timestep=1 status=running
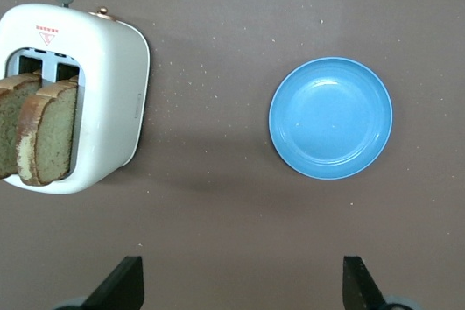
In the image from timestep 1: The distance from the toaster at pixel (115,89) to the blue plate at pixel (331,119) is 32.8 centimeters.
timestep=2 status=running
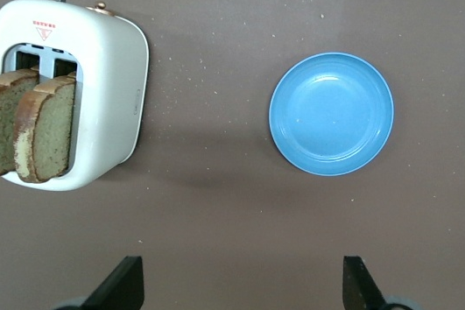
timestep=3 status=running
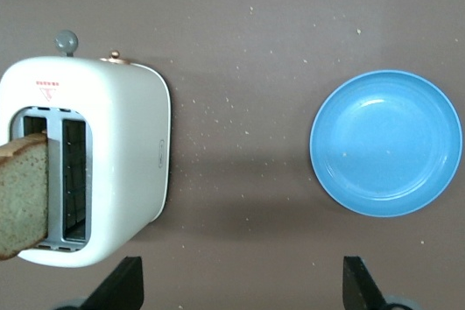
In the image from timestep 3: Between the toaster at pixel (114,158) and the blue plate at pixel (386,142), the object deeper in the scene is the blue plate.
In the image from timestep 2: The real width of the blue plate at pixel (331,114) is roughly 20.0 centimeters.
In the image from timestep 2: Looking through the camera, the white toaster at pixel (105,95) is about 39.5 centimeters away.
